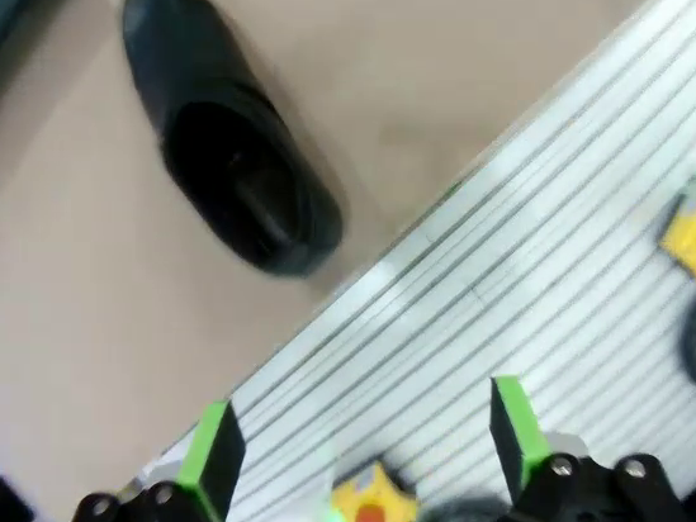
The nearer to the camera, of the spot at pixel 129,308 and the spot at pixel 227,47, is the spot at pixel 227,47.
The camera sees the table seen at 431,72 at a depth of 12.6 in.
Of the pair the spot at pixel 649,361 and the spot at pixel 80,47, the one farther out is the spot at pixel 649,361.
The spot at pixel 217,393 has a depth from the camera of 15.1 in.
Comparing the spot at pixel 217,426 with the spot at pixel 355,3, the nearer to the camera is the spot at pixel 217,426.
